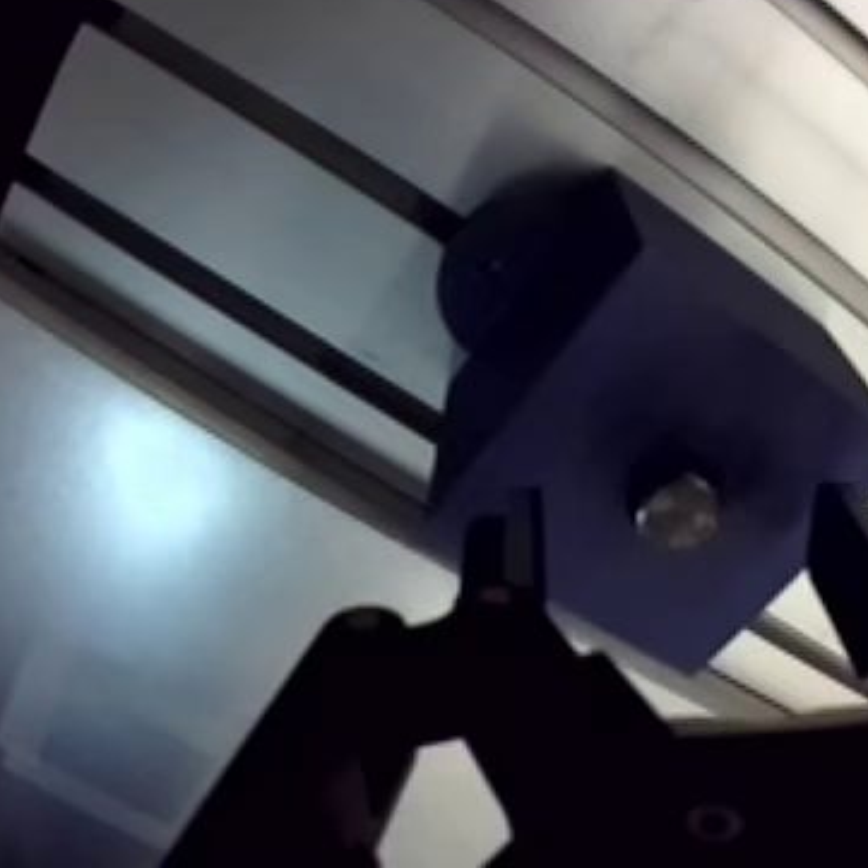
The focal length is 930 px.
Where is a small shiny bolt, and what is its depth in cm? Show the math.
Position in the image: (674, 518)
Opposite edges: (635, 512), (717, 512)
Size in the image = 717 − 635 = 82 px
Physical size ≈ 1.7 cm
Depth = focal length × physical size ÷ size in the image = 930 × 1.7 ÷ 82 = 19.3 cm
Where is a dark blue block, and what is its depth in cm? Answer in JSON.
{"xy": [650, 371], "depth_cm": 17.3}
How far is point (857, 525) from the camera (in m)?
0.153
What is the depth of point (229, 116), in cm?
21.7
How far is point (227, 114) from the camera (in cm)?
21.7
